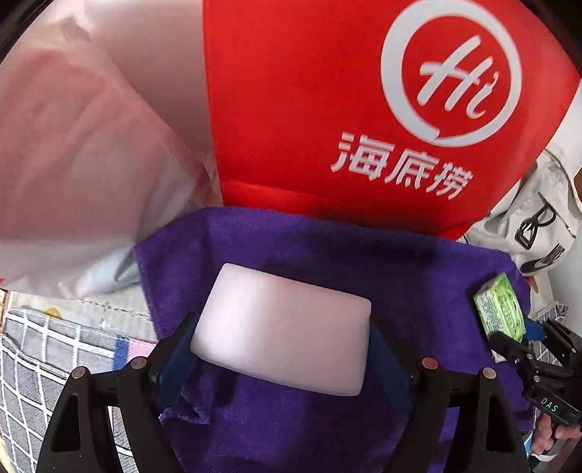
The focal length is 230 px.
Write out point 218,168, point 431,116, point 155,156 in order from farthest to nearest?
point 218,168 > point 155,156 > point 431,116

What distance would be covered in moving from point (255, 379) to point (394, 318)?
112 mm

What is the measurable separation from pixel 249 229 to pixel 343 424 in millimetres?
146

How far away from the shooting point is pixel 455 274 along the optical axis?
0.18 metres

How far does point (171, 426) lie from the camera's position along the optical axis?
0.249ft

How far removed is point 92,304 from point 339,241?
0.20m

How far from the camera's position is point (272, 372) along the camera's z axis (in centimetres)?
8.3

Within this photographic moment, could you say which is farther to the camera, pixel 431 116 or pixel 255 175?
pixel 255 175

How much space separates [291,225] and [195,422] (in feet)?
0.44

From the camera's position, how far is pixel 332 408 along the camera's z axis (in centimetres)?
11.9

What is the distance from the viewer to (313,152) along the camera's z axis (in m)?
0.12

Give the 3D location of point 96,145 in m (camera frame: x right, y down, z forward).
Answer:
(-0.087, -0.044, 0.071)

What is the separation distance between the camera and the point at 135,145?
0.10 metres

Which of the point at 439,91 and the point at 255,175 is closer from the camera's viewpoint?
the point at 439,91

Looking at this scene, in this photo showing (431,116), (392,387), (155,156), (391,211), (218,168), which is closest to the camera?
(392,387)

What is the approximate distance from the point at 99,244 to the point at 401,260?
8.22 inches

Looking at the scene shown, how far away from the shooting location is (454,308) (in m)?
0.17

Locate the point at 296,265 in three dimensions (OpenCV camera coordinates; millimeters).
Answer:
(4, 20, 161)

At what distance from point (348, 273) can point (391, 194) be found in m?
0.07

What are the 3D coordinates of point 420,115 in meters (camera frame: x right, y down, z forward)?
(0.063, -0.060, 0.089)

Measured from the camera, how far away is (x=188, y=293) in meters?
0.12

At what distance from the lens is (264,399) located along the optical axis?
4.63 inches

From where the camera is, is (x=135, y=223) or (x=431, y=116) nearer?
(x=431, y=116)
